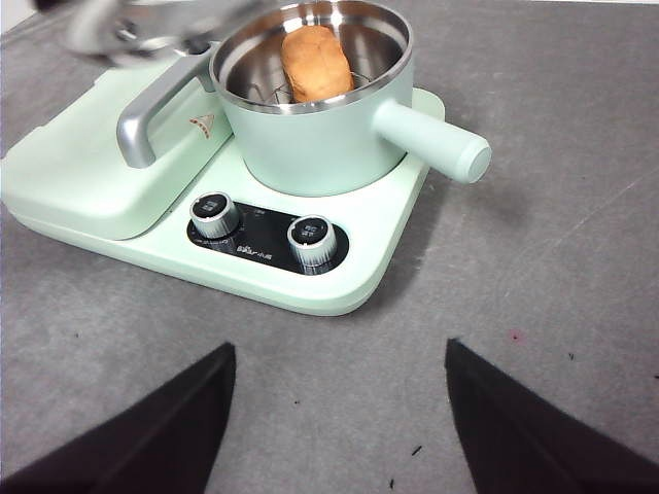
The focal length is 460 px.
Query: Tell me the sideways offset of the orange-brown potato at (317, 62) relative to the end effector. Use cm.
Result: 1.5 left
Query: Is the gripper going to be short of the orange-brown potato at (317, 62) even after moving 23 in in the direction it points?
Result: No
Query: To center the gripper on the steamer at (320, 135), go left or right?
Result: left
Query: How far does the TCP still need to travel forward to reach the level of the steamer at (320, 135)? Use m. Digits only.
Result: 0.228
